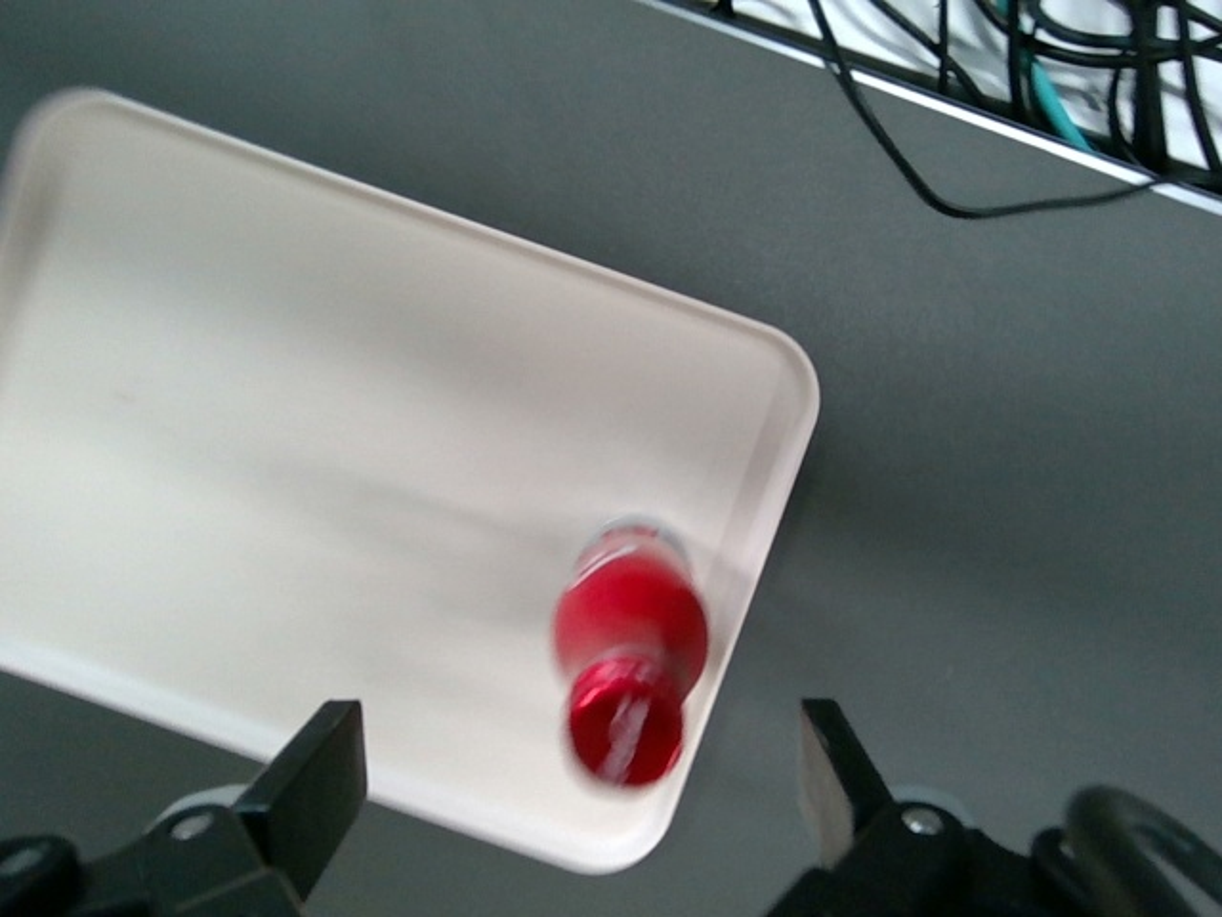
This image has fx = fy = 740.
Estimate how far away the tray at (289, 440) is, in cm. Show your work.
Physical size: about 27.4 cm
Edges: (249, 755), (439, 212)
Apparent size = sqrt((439 - 249)^2 + (755 - 212)^2) = 575 px
Distance from the camera = focal length * physical size / apparent size = 740 * 27.4 / 575 = 35.3 cm
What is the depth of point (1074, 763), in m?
0.348
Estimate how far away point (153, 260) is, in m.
0.339
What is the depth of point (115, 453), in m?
0.344
